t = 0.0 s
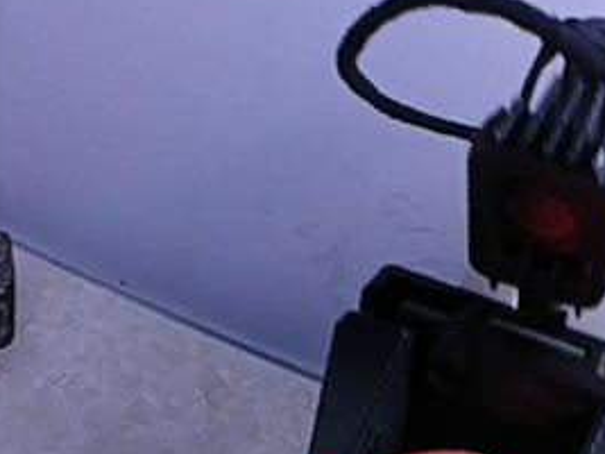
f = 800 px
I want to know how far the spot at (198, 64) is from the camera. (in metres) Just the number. 0.777
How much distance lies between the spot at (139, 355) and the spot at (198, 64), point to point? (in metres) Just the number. 0.283
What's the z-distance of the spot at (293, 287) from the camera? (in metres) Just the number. 0.830
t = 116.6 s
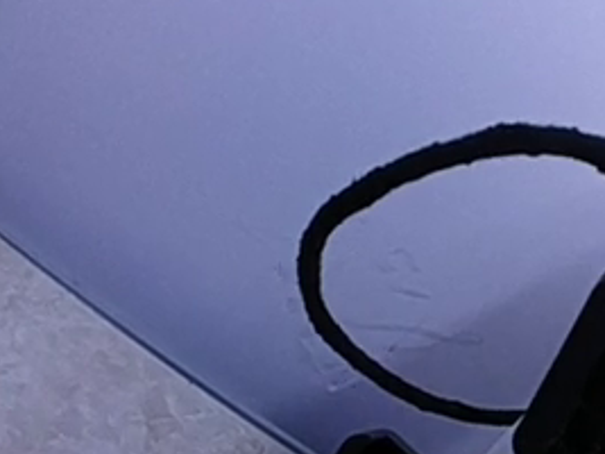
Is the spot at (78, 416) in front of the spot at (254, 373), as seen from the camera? Yep
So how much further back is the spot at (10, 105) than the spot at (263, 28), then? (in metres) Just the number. 0.118
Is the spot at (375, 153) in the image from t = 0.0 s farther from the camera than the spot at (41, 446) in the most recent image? Yep
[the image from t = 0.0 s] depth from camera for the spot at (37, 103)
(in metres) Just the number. 0.863
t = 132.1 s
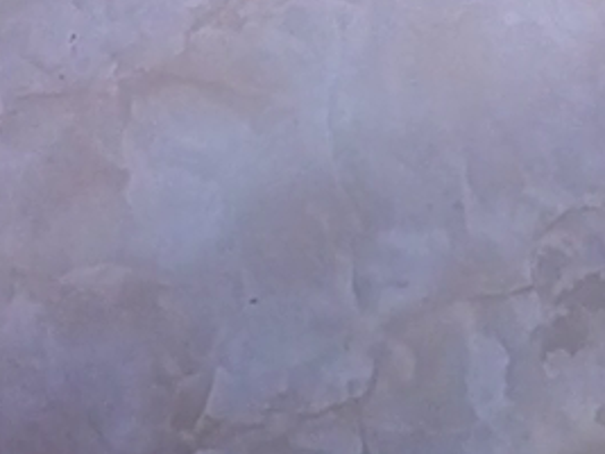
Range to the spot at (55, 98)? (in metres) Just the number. 0.121
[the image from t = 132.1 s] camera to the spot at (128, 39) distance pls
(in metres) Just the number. 0.127
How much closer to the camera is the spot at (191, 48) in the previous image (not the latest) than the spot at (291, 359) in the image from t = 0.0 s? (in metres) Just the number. 0.136
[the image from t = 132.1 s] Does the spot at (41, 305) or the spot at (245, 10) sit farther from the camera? spot at (245, 10)
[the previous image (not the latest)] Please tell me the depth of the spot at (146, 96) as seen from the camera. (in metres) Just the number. 0.752
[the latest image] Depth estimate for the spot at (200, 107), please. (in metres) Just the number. 0.126
